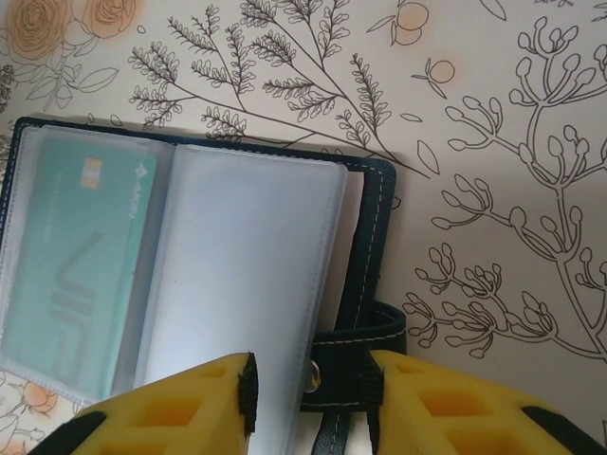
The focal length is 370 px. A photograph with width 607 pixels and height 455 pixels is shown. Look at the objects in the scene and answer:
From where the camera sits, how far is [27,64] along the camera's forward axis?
162 millimetres

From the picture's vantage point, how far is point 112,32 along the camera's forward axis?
0.487 ft

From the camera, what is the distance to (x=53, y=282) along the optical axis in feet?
0.440

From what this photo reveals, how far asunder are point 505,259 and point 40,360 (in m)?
0.161

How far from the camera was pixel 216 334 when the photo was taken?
113 millimetres

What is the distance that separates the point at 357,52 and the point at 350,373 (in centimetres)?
9.6

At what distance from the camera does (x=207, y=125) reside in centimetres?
13.2

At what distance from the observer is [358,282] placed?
0.350ft

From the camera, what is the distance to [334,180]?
4.11 inches

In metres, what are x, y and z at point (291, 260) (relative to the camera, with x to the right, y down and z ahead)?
(-0.004, 0.009, 0.106)

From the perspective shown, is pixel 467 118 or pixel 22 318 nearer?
pixel 467 118

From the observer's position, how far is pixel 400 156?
0.365 feet

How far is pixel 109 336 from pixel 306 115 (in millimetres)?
100

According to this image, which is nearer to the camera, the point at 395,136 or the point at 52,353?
the point at 395,136

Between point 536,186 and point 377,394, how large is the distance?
0.070 meters

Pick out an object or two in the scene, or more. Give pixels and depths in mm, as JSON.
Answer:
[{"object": "snap strap", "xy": [365, 351], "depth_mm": 90}, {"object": "grey-blue sleeve", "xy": [247, 275], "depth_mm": 111}]

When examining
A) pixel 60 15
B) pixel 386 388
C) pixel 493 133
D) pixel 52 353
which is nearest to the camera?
pixel 386 388

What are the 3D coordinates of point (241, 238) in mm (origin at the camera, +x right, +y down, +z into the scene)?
(-20, 3, 112)
